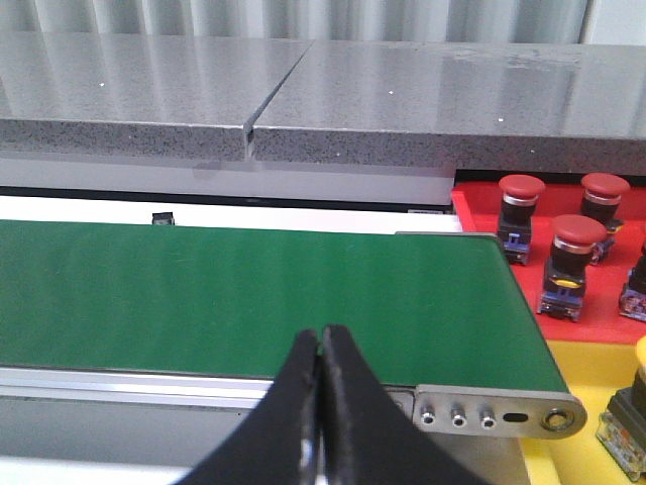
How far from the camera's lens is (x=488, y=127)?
511 millimetres

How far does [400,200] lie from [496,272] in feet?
0.779

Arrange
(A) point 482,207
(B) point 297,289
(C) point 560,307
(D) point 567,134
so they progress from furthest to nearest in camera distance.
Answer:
(A) point 482,207 → (D) point 567,134 → (C) point 560,307 → (B) point 297,289

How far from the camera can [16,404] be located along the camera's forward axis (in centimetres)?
26.5

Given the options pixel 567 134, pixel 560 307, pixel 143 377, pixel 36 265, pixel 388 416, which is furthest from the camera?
pixel 567 134

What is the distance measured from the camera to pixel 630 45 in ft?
3.042

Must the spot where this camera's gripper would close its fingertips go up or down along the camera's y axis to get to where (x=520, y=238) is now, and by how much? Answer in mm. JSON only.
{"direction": "up", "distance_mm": 25}

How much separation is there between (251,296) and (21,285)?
0.146 metres

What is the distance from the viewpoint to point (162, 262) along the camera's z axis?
13.31 inches

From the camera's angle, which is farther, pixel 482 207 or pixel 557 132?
pixel 482 207

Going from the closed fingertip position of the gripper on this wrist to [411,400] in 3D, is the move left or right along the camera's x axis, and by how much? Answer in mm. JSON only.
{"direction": "right", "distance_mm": 42}

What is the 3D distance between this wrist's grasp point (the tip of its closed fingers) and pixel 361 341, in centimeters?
15.8

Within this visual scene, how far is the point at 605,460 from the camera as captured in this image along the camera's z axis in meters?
0.284

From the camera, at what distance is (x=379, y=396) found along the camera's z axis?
8.3 cm

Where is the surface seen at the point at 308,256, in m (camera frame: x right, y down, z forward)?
(-0.008, 0.018, 0.346)

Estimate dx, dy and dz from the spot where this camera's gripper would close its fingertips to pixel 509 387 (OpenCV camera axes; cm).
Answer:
(8.8, 4.4, 12.5)

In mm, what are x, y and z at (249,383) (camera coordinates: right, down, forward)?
(-35, 76, 248)

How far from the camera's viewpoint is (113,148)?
0.540 m

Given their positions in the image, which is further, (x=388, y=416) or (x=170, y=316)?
(x=170, y=316)

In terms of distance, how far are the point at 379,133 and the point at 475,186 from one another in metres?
0.120

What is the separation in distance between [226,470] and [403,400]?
195mm

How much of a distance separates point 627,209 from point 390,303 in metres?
0.367

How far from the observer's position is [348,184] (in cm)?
55.0

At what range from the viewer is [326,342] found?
10.3 centimetres

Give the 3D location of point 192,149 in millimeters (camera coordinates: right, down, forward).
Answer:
(-136, -87, 530)

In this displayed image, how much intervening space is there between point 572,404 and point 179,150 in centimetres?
43.5
